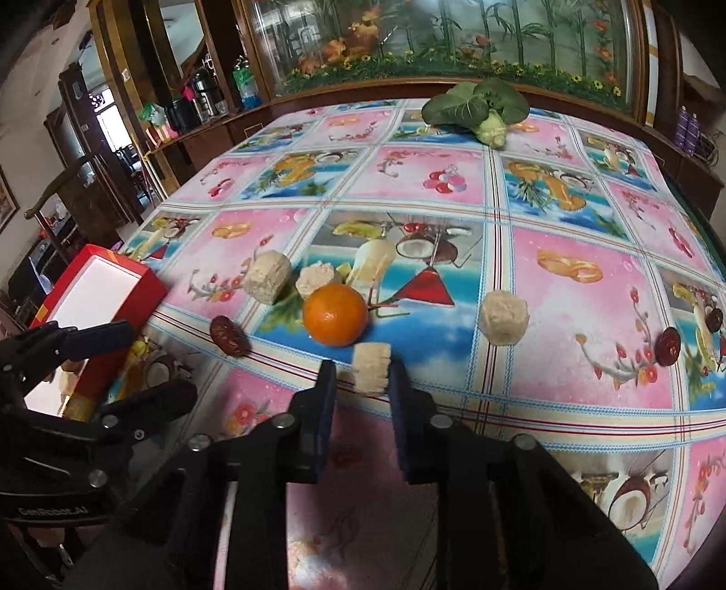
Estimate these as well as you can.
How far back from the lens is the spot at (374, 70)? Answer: Roughly 904 mm
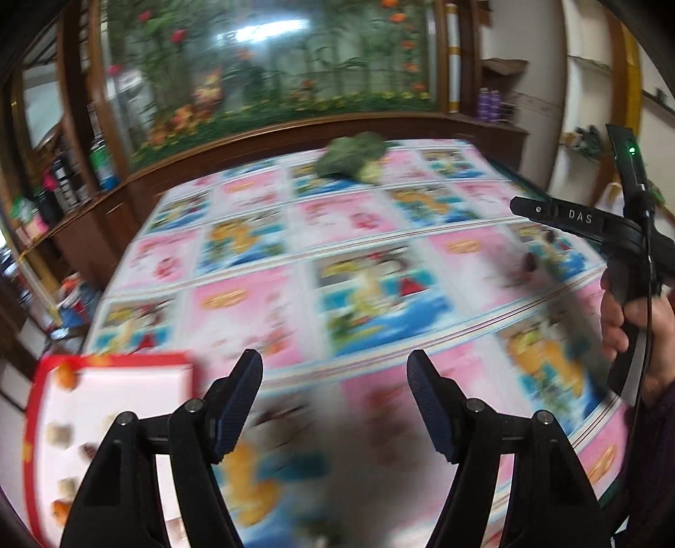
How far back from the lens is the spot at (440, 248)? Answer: Roughly 289 mm
